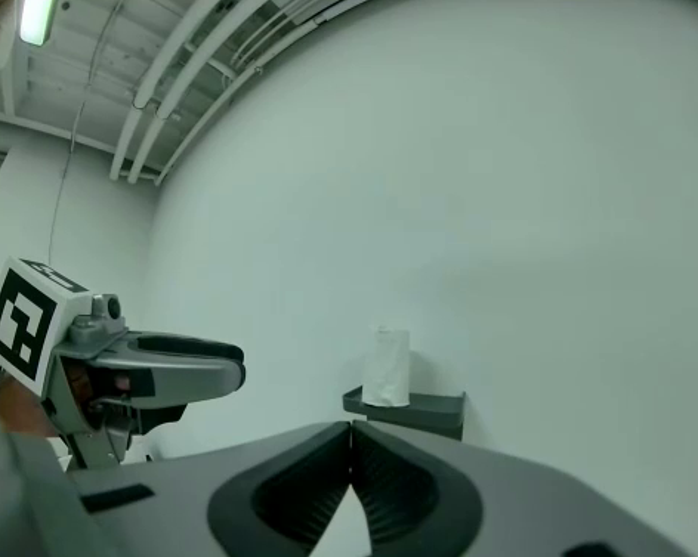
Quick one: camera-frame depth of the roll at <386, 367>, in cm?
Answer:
27.6 cm from the camera.
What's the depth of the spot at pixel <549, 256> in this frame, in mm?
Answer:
Around 269 mm.
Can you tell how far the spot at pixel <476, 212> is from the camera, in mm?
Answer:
Somewhere near 340 mm.
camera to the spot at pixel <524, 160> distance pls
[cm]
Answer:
Its depth is about 31.1 cm.
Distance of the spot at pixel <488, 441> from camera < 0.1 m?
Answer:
no
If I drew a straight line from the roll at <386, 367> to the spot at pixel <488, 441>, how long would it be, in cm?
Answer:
Around 20.6 cm.
